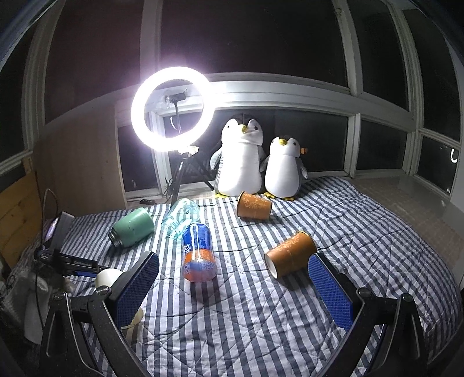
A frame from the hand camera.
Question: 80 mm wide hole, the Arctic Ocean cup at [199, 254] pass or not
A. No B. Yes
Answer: B.

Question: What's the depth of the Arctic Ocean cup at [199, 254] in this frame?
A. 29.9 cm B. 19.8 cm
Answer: A.

